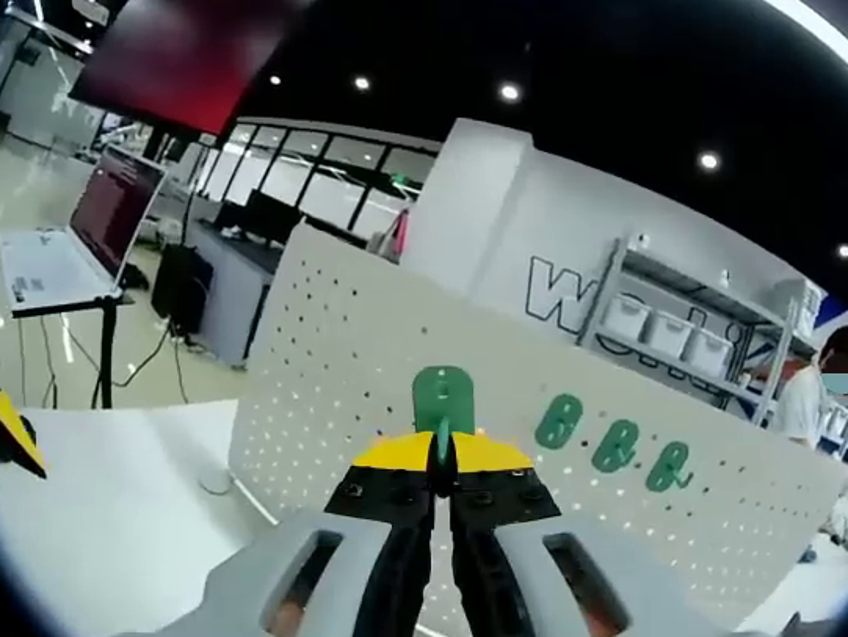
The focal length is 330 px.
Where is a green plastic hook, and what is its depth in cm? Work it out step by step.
Position in the image: (439, 404)
Opposite edges: (414, 409), (474, 409)
Size in pixels = 474 - 414 = 60 px
Real size ≈ 2.4 cm
Distance from the camera = focal length · real size / size in pixels = 330 · 2.4 / 60 = 13.2 cm
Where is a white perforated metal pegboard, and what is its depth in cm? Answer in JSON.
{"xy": [351, 380], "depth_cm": 28.6}
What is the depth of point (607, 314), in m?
1.892
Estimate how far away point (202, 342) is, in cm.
191.7
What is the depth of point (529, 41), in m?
1.948
